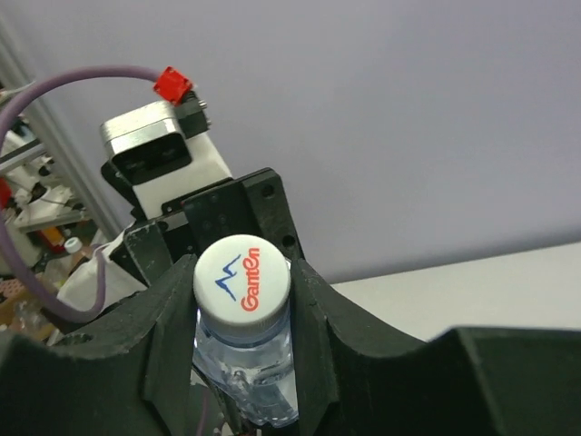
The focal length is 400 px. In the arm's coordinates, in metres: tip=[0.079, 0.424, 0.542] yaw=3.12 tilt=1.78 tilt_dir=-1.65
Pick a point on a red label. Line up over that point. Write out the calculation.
Red label: at (250, 302)
Going straight down, the gripper lands: below the picture
Offset right in the picture ≈ 0.005 m
Offset up in the picture ≈ -0.026 m, after correcting for the viewing angle (in raw pixels, the point is above the landing spot)
Picture right, in the arm's axes = (cos(yaw), sin(yaw)) = (cos(3.12), sin(3.12)) = (-1.000, 0.022)
Picture up, in the arm's axes = (-sin(yaw), cos(yaw)) = (-0.022, -1.000)
Move = offset right × picture right + offset up × picture up = 0.005 × (-1.000, 0.022) + (-0.026) × (-0.022, -1.000) = (-0.004, 0.026) m
Goal = tip + move = (0.079, 0.424) + (-0.004, 0.026) = (0.075, 0.450) m
Length of the move = √((-0.004)² + 0.026²) = 0.026 m
Lined up already (within 0.02 m)? 0.026 ≥ 0.02, so no
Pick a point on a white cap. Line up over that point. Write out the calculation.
White cap: at (241, 279)
Going straight down, the gripper lands: below the picture
Offset right in the picture ≈ 0.002 m
Offset up in the picture ≈ -0.019 m, after correcting for the viewing angle (in raw pixels, the point is above the landing spot)
Picture right, in the arm's axes = (cos(yaw), sin(yaw)) = (cos(3.12), sin(3.12)) = (-1.000, 0.022)
Picture up, in the arm's axes = (-sin(yaw), cos(yaw)) = (-0.022, -1.000)
Move = offset right × picture right + offset up × picture up = 0.002 × (-1.000, 0.022) + (-0.019) × (-0.022, -1.000) = (-0.002, 0.019) m
Goal = tip + move = (0.079, 0.424) + (-0.002, 0.019) = (0.077, 0.443) m
Length of the move = √((-0.002)² + 0.019²) = 0.019 m
Lined up already (within 0.02 m)? 0.019 < 0.02, so yes
